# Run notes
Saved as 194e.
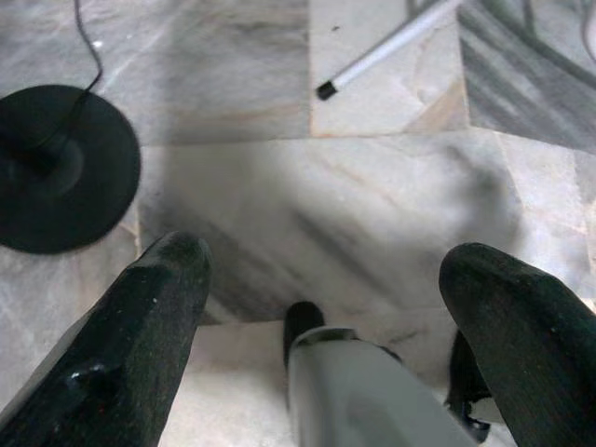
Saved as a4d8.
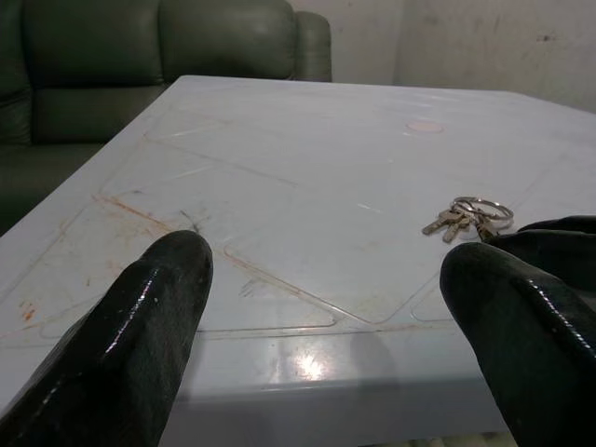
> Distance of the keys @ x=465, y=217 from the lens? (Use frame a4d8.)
approx. 279 mm
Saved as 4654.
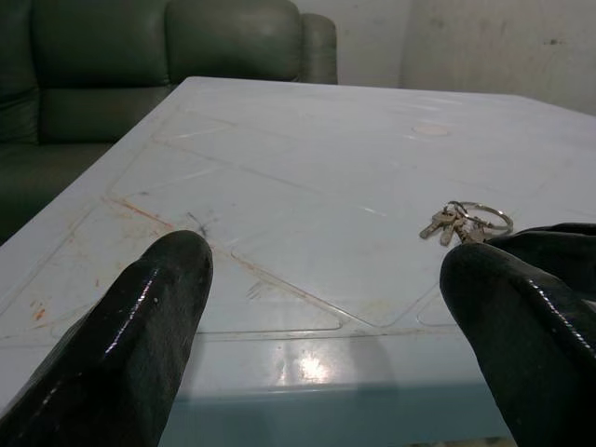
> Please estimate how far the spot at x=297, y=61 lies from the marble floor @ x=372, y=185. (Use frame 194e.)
approx. 268 mm
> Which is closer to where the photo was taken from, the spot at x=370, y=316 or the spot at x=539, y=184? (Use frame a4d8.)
the spot at x=370, y=316
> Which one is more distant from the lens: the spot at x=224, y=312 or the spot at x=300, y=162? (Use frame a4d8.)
the spot at x=300, y=162
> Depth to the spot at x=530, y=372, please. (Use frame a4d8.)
approx. 69 mm
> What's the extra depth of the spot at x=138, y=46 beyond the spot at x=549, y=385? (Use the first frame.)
approx. 629 mm
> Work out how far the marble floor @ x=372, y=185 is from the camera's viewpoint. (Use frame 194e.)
approx. 677 mm
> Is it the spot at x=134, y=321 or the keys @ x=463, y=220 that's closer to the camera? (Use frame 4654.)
the spot at x=134, y=321
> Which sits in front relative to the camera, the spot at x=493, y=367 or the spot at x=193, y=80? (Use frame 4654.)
the spot at x=493, y=367
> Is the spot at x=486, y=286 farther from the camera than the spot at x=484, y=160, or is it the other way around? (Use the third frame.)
the spot at x=484, y=160
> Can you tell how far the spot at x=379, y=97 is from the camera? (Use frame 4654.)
approx. 738 mm
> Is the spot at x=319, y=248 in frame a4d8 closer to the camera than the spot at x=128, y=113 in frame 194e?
yes
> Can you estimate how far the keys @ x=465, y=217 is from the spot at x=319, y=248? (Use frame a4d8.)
approx. 118 mm
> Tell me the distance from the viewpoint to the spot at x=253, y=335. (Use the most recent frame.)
approx. 177 mm
